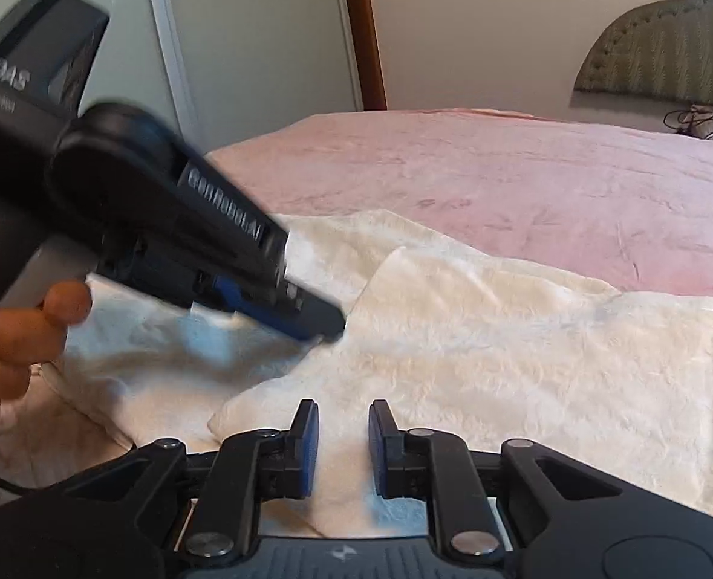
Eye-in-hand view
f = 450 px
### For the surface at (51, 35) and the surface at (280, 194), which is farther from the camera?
The surface at (280, 194).

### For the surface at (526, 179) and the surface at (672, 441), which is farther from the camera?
The surface at (526, 179).

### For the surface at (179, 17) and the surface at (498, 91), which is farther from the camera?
The surface at (498, 91).

